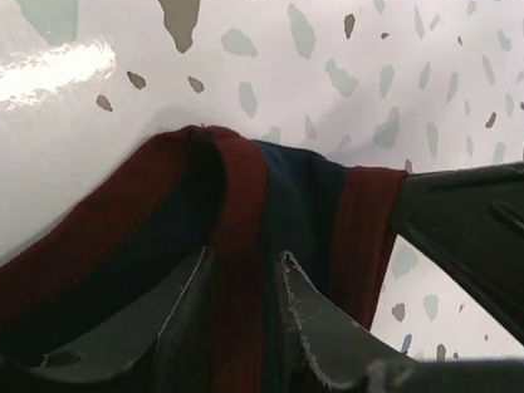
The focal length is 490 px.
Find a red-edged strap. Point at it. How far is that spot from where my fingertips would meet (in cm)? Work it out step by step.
Where the fingertips would meet: at (242, 257), depth ≈ 14.8 cm
Red-edged strap: at (363, 235), depth ≈ 16.2 cm
Forward = object depth − fingertip depth = 16.2 − 14.8 = 1.4 cm
Right of the fingertips ≈ 3.9 cm
Down from the fingertips ≈ -0.5 cm
Distance = √(forward² + right² + down²) = √(1.4² + 3.9² + (-0.5)²) = 4.2 cm
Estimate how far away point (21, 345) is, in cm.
11.7
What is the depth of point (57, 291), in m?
0.12
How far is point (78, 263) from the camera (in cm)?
12.5
